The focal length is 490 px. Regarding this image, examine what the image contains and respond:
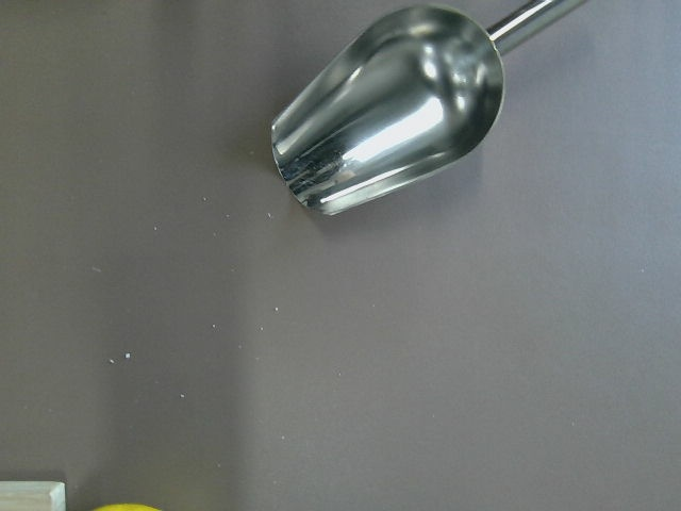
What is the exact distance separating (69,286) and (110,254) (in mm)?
34

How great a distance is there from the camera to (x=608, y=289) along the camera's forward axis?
1.103 feet

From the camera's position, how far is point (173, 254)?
325 mm

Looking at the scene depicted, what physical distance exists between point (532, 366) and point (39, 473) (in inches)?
13.26

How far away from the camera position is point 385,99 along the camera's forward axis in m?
0.300

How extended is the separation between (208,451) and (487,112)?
0.281m

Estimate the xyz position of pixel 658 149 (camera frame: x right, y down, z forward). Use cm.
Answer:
(21.6, -7.1, 33.6)

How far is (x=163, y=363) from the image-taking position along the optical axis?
0.326m

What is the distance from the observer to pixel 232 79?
1.064ft

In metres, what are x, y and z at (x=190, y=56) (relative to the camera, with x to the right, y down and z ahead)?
(-0.099, -0.129, 0.323)

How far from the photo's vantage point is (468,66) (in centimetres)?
29.5

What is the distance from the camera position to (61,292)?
322mm

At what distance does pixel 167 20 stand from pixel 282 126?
4.24 inches

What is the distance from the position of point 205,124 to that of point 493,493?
1.035 ft

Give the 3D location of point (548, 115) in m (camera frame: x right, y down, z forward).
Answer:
(0.140, -0.094, 0.332)

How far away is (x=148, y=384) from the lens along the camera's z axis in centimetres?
32.6

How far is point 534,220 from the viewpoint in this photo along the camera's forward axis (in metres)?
0.333

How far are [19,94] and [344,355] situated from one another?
0.273 meters
